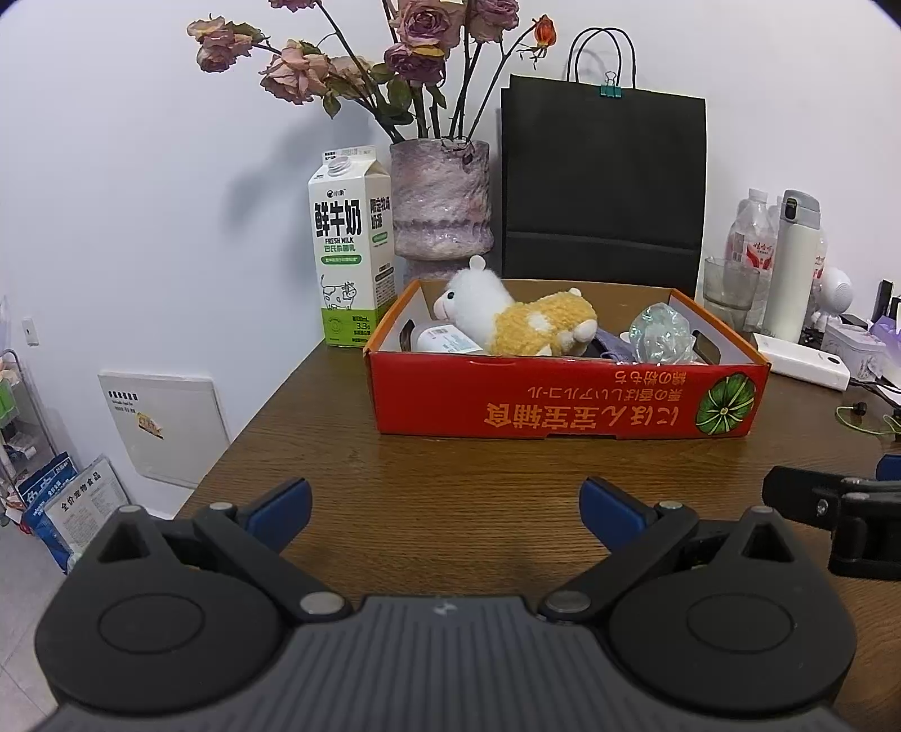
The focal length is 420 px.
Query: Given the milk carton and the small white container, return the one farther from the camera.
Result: Looks like the milk carton.
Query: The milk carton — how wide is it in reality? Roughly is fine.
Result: Probably around 93 millimetres.
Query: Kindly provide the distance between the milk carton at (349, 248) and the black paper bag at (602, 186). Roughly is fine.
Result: ~307 millimetres
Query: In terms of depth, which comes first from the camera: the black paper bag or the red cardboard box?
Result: The red cardboard box is closer to the camera.
